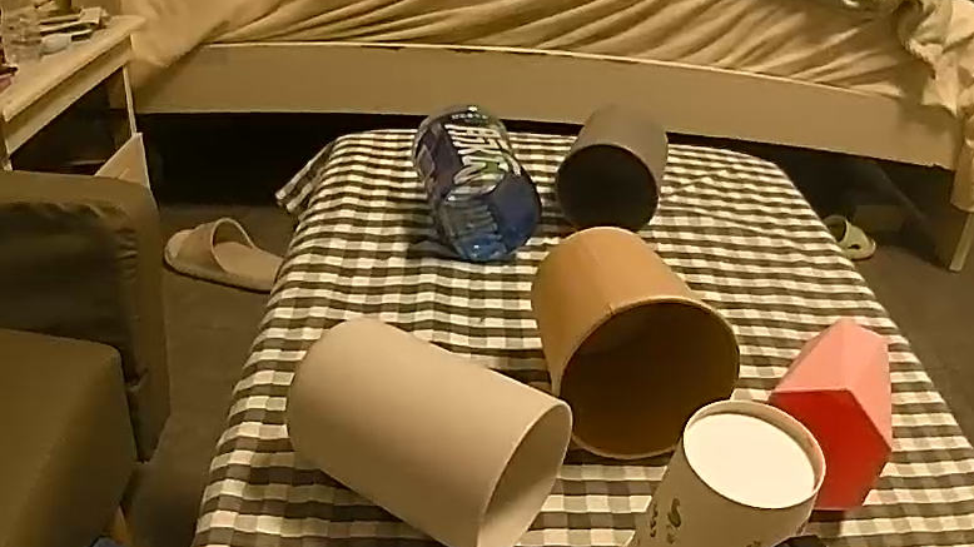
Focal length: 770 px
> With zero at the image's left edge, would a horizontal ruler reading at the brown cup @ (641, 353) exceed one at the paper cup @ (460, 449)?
yes
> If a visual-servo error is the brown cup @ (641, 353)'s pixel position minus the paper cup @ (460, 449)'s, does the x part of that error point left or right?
right
